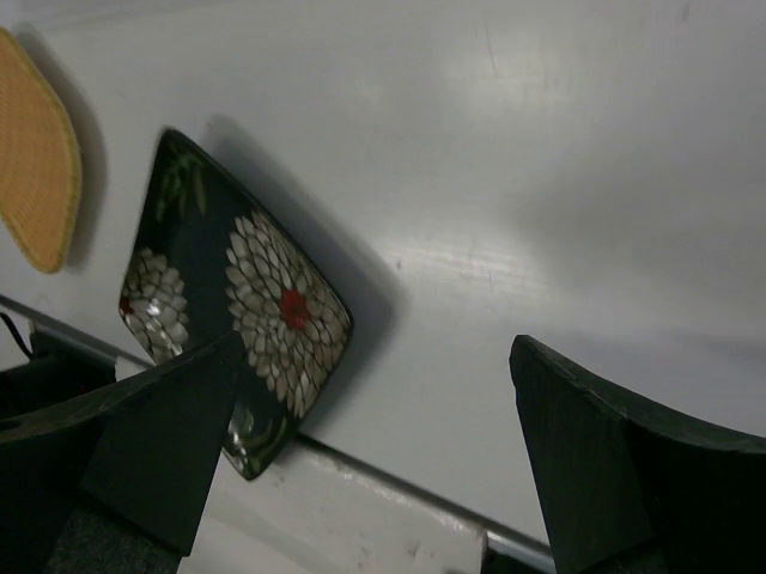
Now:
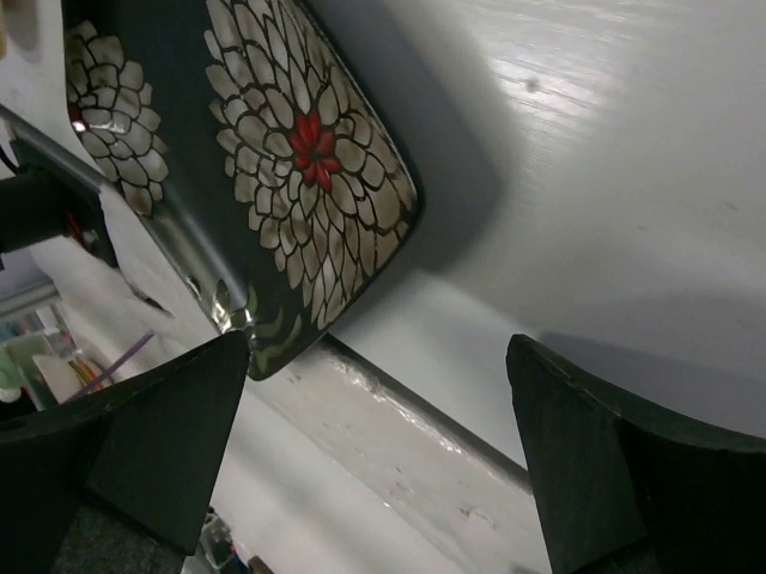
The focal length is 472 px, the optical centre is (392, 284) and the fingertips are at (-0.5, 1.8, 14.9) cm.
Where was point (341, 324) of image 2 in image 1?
[314, 420]
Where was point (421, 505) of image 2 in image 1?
[381, 560]
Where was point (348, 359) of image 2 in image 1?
[319, 451]
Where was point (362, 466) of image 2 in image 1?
[334, 546]
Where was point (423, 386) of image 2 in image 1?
[373, 455]
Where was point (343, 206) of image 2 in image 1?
[312, 337]
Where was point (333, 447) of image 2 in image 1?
[309, 540]
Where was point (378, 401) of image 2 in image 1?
[343, 477]
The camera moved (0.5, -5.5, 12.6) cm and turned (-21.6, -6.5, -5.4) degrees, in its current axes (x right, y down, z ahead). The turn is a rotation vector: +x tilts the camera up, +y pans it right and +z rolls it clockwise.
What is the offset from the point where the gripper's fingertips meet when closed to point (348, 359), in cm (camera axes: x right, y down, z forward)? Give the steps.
In image 1: (319, 451)
Lens distortion: small
With the camera's turn undone = (319, 451) rotated by (21.6, 6.5, 5.4) degrees = (370, 261)
Shift in y = 261 - 359 = -98 px
Pixels from centre = 261 - 284 = -23 px
Depth = (focal length * move down - pixels from centre * move ahead) / shift = (472 * (-5.5) - (-23) * 12.6) / (-98) = (-2596 - (-289.8)) / (-98) = -2306.2 / (-98) = 23.5 cm
Right of the camera = (x - centre x) * depth / focal length = (348 - 392) * 23.5 / 472 = -2.2 cm
Down from the camera = (y - centre y) * depth / focal length = (359 - 284) * 23.5 / 472 = 3.7 cm
Offset = (right, down, depth) - fingertips = (-2.2, 3.7, 23.5) - (-0.5, 1.8, 14.9) = (-1.7, 1.9, 8.6) cm
Between the fingers? no
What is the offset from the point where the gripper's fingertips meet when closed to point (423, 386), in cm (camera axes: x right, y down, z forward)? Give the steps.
In image 1: (373, 455)
Lens distortion: small
With the camera's turn undone = (373, 455) rotated by (21.6, 6.5, 5.4) degrees = (420, 270)
Shift in y = 270 - 386 = -116 px
Pixels from centre = 270 - 284 = -14 px
Depth = (focal length * move down - pixels from centre * move ahead) / shift = (472 * (-5.5) - (-14) * 12.6) / (-116) = (-2596 - (-176.4)) / (-116) = -2419.6 / (-116) = 20.9 cm
Right of the camera = (x - centre x) * depth / focal length = (423 - 392) * 20.9 / 472 = 1.4 cm
Down from the camera = (y - centre y) * depth / focal length = (386 - 284) * 20.9 / 472 = 4.5 cm
Offset = (right, down, depth) - fingertips = (1.4, 4.5, 20.9) - (-0.5, 1.8, 14.9) = (1.9, 2.7, 6.0) cm
Between the fingers? no
